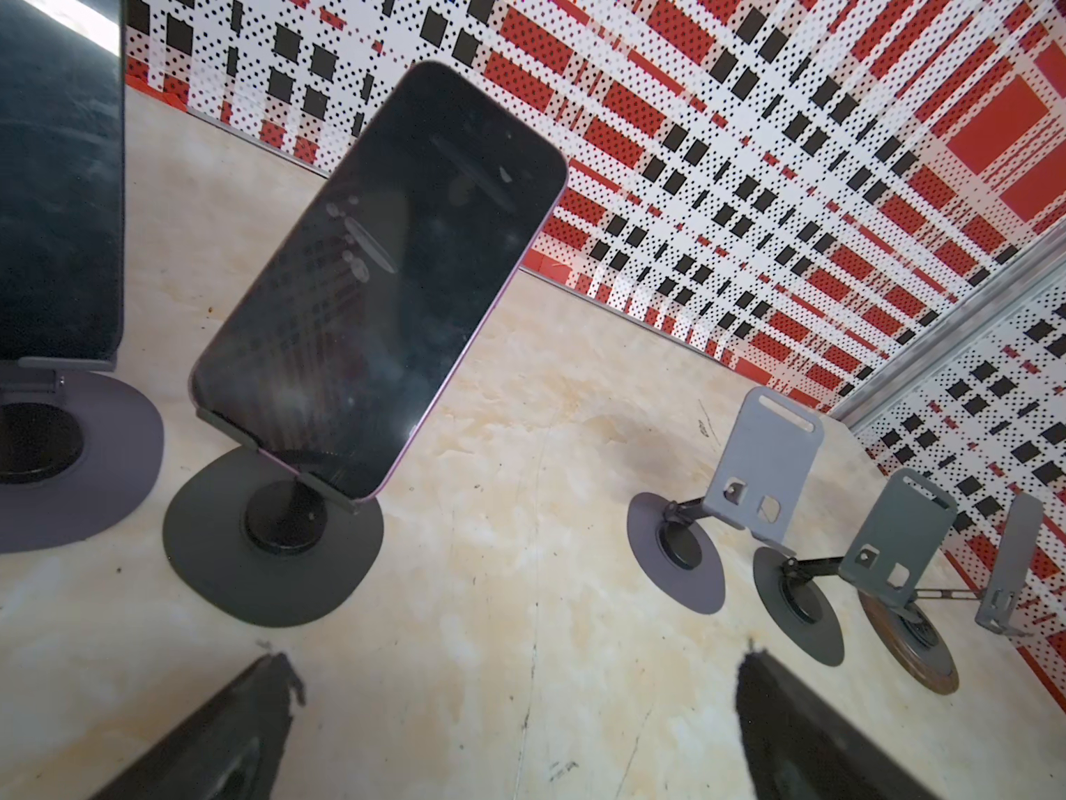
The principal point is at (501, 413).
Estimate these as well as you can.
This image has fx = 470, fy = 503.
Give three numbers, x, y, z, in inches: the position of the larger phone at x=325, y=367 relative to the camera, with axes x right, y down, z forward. (-2.5, -0.6, 6.3)
